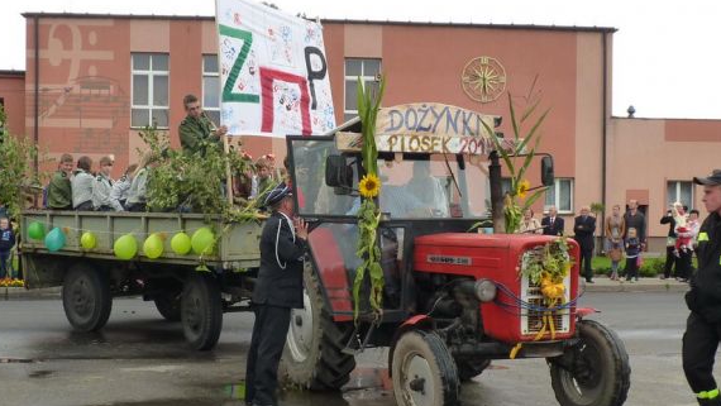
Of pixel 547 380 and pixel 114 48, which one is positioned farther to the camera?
pixel 114 48

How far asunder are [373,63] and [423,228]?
81.9 ft

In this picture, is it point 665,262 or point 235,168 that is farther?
point 665,262

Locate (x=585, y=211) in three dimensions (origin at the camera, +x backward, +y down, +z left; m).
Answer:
(-20.72, 0.21, -5.16)

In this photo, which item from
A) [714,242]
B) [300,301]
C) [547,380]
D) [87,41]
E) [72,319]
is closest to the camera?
[714,242]

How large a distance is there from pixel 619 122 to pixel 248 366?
1075 inches

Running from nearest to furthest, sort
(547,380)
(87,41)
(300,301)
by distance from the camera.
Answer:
(300,301) < (547,380) < (87,41)

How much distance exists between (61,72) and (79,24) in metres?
1.70

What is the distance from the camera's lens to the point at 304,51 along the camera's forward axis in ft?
37.6

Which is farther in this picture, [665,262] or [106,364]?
[665,262]

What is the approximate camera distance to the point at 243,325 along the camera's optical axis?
12702 millimetres

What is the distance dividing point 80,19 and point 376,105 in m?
25.8

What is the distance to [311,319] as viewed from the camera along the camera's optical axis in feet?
25.9

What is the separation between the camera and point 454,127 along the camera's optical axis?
293 inches

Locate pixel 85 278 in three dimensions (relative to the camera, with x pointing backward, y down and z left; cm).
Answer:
(-1165, 98, 355)

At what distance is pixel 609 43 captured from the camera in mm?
32084

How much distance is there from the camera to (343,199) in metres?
7.55

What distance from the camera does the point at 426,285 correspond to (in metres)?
7.09

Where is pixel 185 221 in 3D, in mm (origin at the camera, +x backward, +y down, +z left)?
(-9898, 209, 1917)

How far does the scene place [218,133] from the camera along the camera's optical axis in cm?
1024

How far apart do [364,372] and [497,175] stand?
2.63m

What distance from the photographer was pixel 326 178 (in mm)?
6718

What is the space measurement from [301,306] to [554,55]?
2634 centimetres
